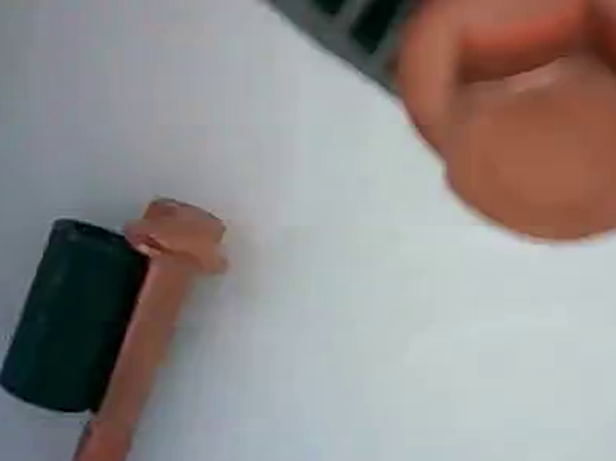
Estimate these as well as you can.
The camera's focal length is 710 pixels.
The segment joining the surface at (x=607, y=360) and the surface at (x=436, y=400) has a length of 7.4 cm.
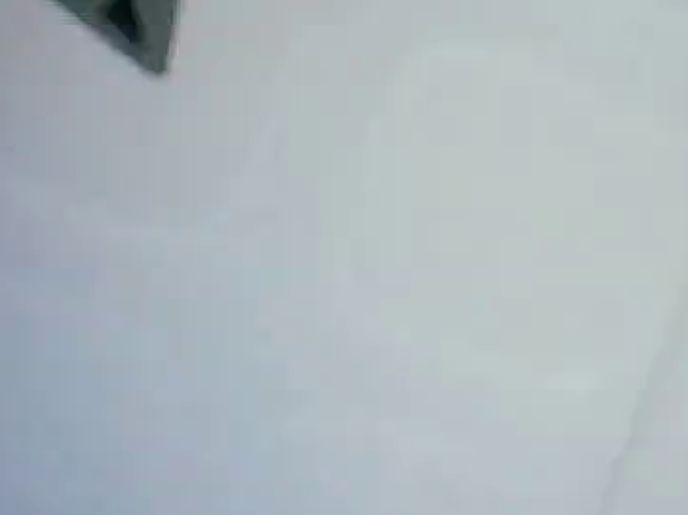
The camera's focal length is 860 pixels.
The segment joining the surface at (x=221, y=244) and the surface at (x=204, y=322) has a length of 2.8 cm.
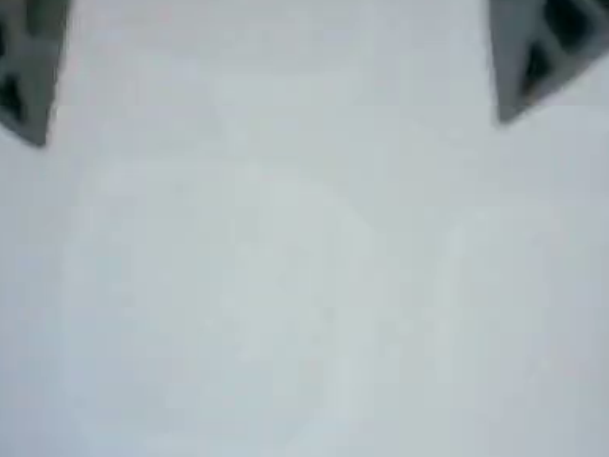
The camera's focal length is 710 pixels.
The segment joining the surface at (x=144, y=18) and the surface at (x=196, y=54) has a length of 2.7 cm.
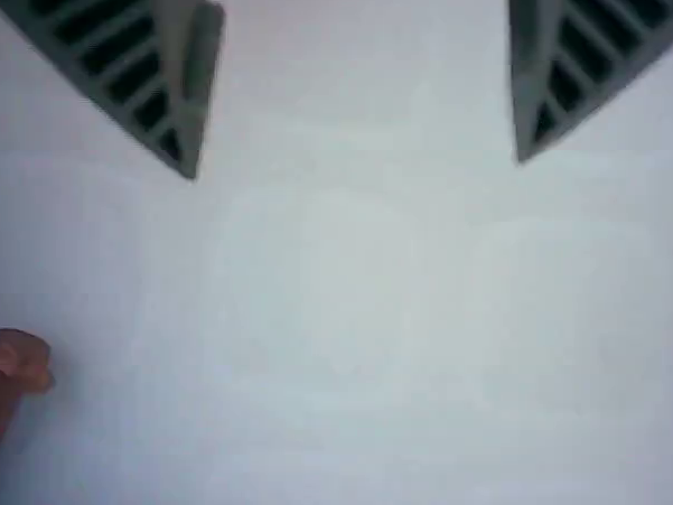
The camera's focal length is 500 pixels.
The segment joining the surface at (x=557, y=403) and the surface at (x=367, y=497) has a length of 11.3 cm.
